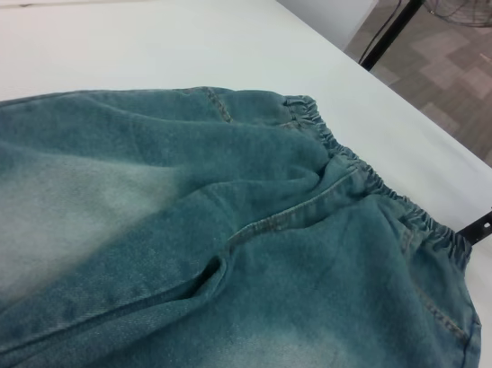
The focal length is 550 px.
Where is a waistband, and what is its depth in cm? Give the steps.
Pixel: (420, 224)
Edges: (287, 97), (468, 263)
Apparent size = sqrt((468 - 287)^2 + (263 - 97)^2) = 246 px
Physical size ≈ 22.5 cm
Distance from the camera = focal length * physical size / apparent size = 550 * 22.5 / 246 = 50.3 cm
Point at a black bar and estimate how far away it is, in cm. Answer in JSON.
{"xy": [476, 228], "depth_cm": 52.1}
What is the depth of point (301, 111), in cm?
53.7
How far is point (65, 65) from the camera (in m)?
0.458
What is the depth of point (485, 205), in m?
0.641
